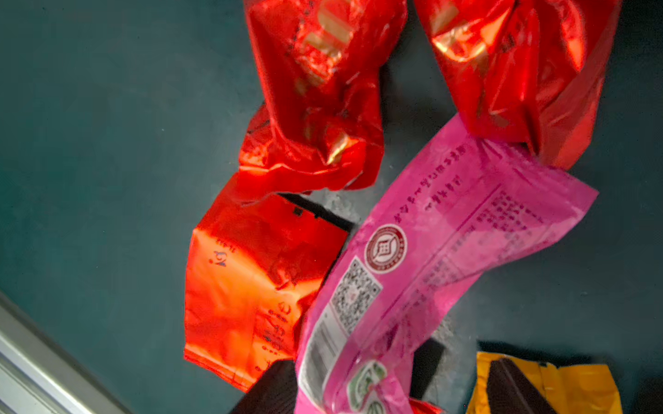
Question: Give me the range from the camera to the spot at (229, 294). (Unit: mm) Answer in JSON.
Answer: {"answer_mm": 135}

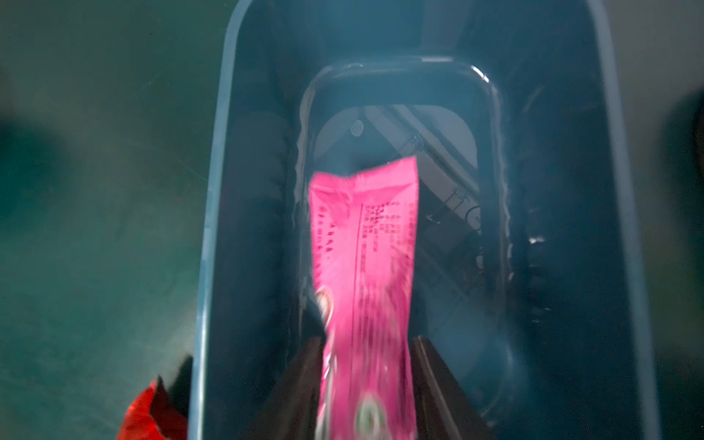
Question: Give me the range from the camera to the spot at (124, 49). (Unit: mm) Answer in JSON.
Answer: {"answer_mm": 206}

